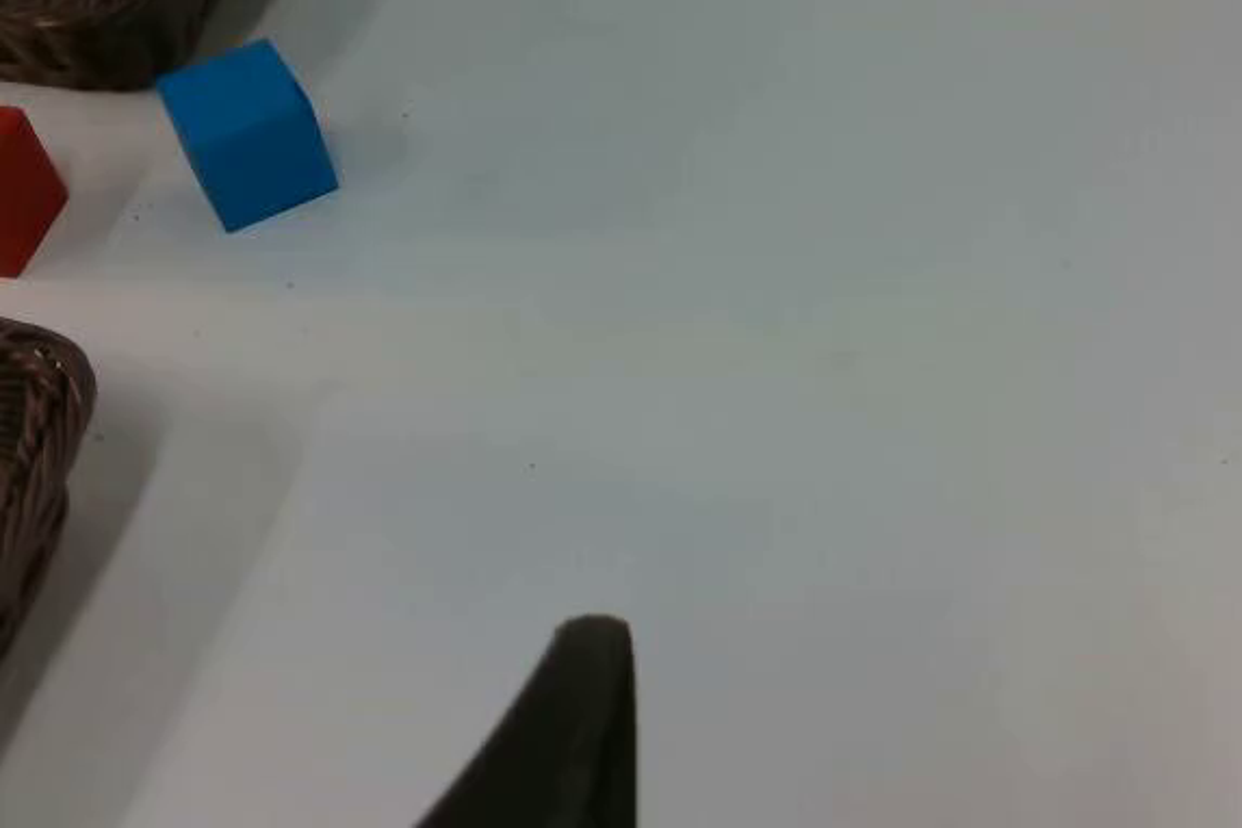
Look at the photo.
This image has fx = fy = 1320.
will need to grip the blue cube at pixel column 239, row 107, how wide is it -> 5.0 cm
